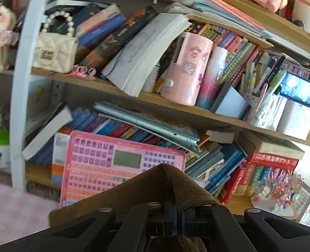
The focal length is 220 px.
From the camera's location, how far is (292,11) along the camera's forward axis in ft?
1.556

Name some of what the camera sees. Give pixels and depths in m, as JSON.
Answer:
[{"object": "bookshelf", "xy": [152, 100], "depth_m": 0.510}]

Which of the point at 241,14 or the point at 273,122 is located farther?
the point at 273,122

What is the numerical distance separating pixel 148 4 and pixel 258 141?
21.22 inches

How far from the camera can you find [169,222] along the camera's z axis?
92 millimetres

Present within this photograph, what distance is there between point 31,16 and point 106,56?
227 millimetres

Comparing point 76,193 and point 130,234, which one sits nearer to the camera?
point 130,234

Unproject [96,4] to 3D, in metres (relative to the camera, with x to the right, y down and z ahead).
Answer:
(-0.155, -0.308, 0.495)

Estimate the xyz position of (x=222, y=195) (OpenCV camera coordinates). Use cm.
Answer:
(21.8, 22.3, 67.5)

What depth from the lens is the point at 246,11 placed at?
47.0cm

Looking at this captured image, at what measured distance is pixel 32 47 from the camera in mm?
451

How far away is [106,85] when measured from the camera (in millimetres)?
495

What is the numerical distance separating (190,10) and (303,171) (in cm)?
65.6

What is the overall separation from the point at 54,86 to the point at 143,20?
1.355ft

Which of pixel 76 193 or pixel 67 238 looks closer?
pixel 67 238

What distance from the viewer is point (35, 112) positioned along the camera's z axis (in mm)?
631

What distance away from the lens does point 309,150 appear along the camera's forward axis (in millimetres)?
671

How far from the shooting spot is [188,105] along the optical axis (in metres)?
0.511
